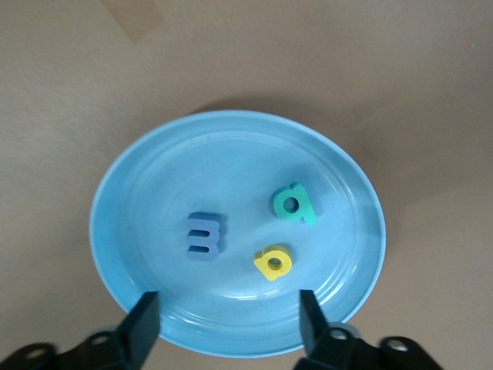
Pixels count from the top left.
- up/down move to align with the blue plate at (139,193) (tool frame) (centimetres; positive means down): -5.6
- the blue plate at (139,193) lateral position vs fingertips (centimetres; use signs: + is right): -6.3
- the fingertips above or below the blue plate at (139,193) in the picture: below
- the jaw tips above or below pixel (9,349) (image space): above
